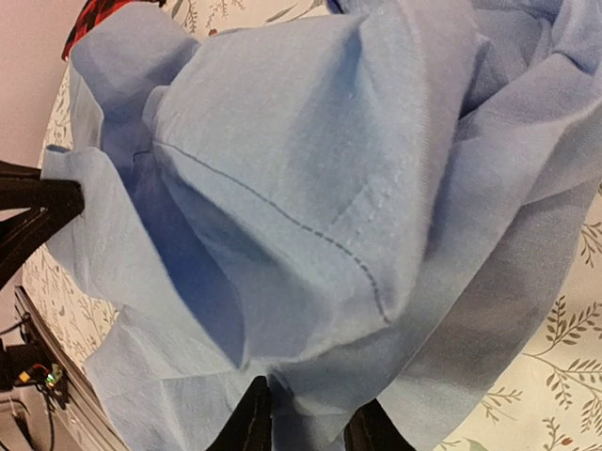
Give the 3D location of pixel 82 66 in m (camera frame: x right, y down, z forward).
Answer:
(-0.172, -0.123, 0.188)

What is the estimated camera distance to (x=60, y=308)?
34.1 cm

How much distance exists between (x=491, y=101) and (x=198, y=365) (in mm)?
165

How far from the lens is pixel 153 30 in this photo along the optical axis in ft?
0.734

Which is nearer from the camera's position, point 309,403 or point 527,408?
point 309,403

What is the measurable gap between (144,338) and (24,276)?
0.526 meters

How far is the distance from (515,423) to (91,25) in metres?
0.590

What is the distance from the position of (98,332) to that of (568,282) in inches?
15.82

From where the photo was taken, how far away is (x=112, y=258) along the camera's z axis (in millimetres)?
111

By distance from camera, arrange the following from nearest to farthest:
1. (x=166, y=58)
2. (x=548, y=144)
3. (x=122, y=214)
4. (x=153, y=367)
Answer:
(x=548, y=144) → (x=122, y=214) → (x=153, y=367) → (x=166, y=58)

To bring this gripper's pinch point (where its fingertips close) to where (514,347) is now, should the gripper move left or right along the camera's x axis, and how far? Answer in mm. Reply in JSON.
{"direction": "right", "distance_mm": 90}

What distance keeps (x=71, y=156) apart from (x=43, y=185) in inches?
0.77

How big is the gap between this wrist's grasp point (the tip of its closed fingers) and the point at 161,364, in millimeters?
90

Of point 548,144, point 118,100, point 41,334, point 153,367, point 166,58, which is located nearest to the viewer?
point 548,144

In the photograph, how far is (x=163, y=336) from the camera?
0.141 meters

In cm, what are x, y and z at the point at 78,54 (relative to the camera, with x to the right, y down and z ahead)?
(-18.1, -13.7, 19.0)

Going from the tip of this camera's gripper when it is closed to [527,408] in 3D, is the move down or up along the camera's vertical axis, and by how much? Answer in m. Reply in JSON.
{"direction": "down", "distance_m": 0.043}

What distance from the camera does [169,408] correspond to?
0.137 metres

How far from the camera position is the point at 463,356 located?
12.0 cm

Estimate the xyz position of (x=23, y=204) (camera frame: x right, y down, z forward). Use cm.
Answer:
(-11.1, -0.8, 9.4)

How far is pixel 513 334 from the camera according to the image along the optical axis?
0.363 feet

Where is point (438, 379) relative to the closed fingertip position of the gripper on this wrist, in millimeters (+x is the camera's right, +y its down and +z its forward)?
(61, 19, 32)

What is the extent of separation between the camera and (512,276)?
10.7 cm

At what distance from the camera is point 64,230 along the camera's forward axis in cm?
11.9

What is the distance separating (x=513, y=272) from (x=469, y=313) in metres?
0.025

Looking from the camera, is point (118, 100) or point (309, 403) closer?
point (309, 403)

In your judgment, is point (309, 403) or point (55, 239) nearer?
point (309, 403)
